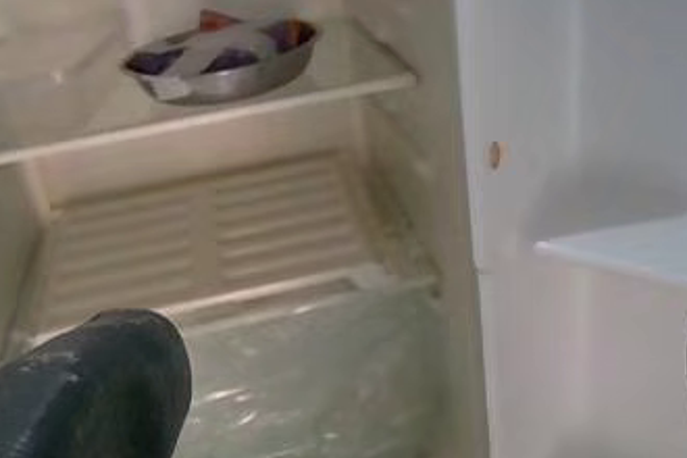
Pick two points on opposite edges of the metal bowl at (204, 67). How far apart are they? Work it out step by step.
Physical span ≈ 13.6 cm
Edges: (133, 77), (311, 53)
Span in pixels = √((311 - 133)² + (77 - 53)²) = 180 px
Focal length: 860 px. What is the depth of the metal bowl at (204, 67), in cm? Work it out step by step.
Depth = focal length × physical span / span in pixels = 860 × 13.6 / 180 = 65.0 cm
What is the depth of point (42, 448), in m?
0.066
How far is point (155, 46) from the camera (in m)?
0.701
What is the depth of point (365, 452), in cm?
86.2
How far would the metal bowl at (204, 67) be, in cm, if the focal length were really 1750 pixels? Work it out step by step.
Depth = focal length × physical span / span in pixels = 1750 × 13.6 / 180 = 132.2 cm
